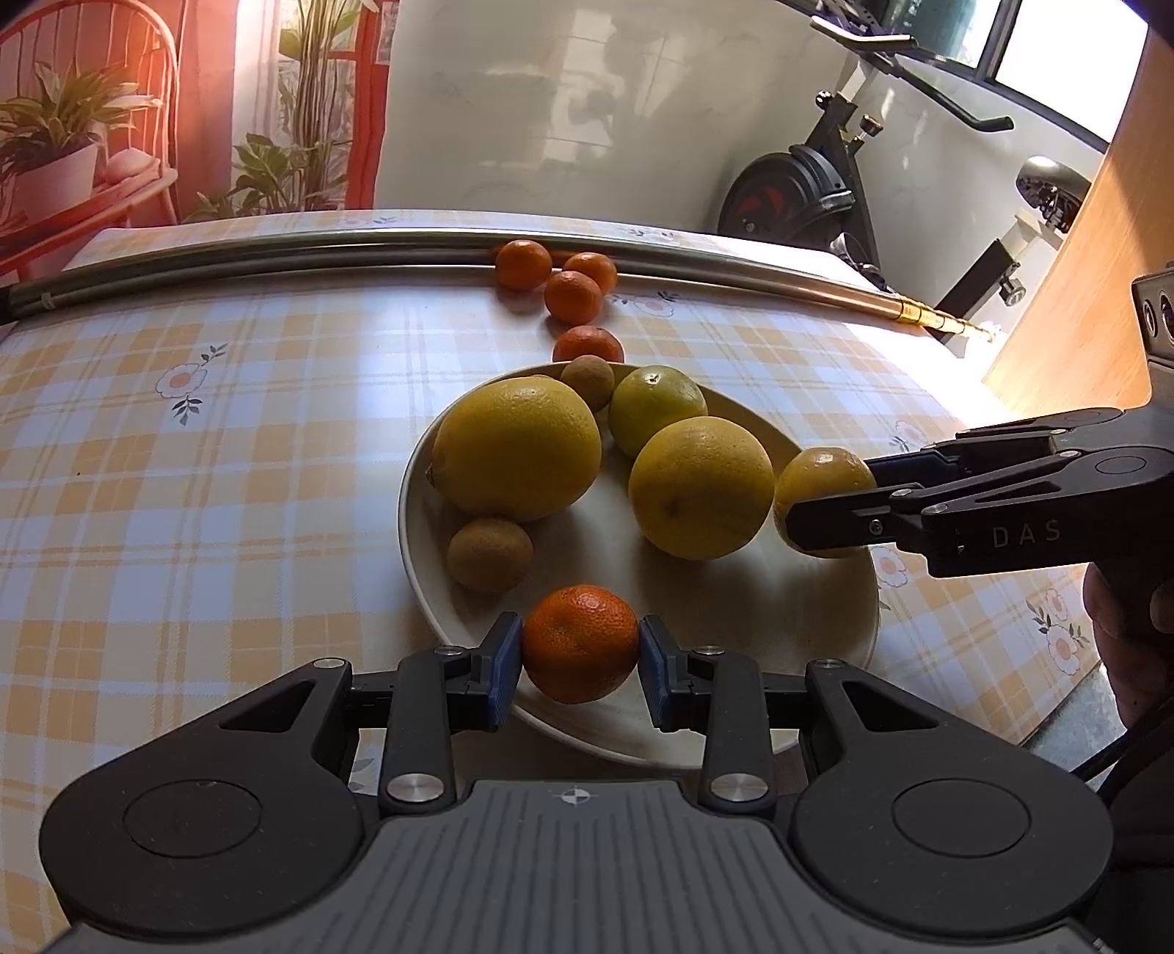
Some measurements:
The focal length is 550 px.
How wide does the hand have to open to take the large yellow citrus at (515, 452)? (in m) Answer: Roughly 0.063 m.
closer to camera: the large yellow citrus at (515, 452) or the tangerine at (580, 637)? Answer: The tangerine.
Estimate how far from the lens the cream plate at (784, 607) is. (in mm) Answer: Roughly 220 mm.
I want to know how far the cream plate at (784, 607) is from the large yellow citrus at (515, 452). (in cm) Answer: Roughly 13.0 cm.
